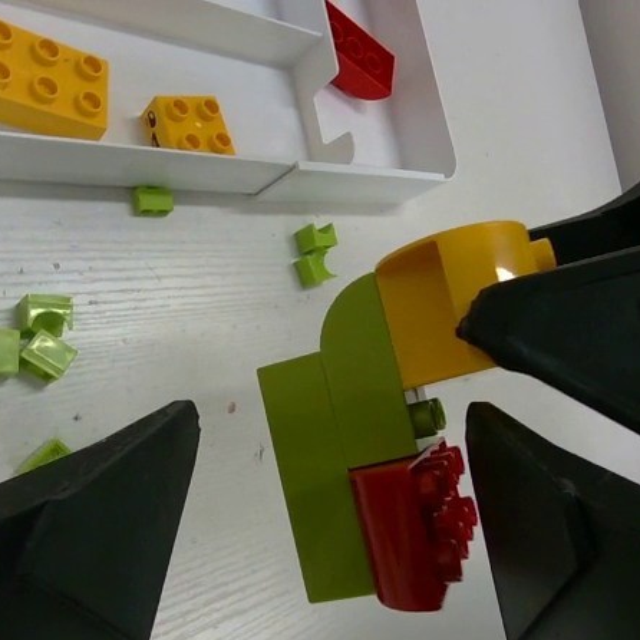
Prompt: Sideways, where's the tray seen at (72, 151) compared to the fingertips? Use a full sentence.
Response: Lining my fingers up with the tray seen at (72, 151) takes a sideways move of 102 mm left.

Prompt: Is the green brick seen at (316, 475) at a distance of less than 7 mm from the tips of the gripper fingers?
Response: no

Prompt: From where this photo was taken, how far away is the tray seen at (72, 151)? Use a full sentence.
Response: The tray seen at (72, 151) appears at a camera distance of 209 mm.

